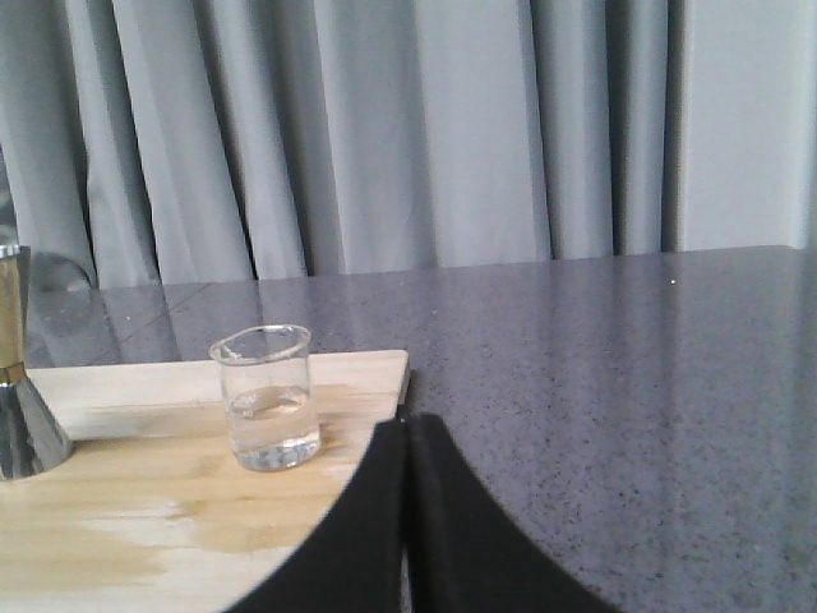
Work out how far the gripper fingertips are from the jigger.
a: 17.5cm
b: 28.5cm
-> b
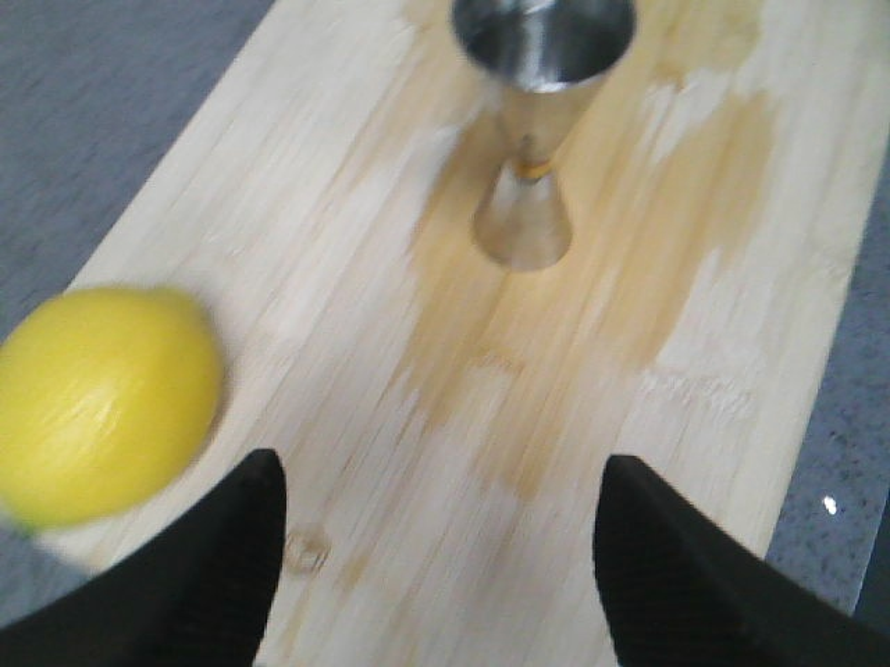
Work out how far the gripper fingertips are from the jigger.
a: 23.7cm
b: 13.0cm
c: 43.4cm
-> b
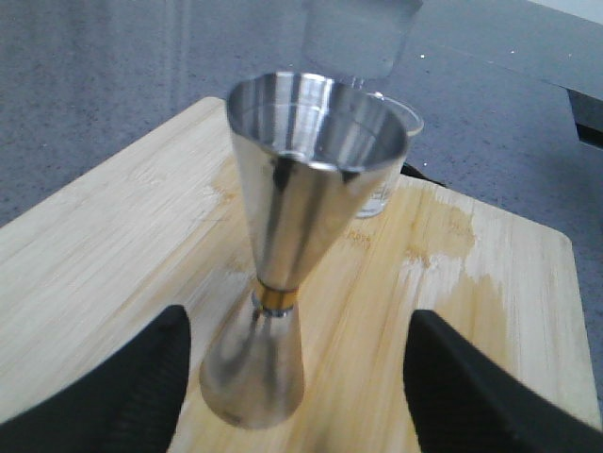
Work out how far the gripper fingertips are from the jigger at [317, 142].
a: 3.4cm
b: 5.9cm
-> b
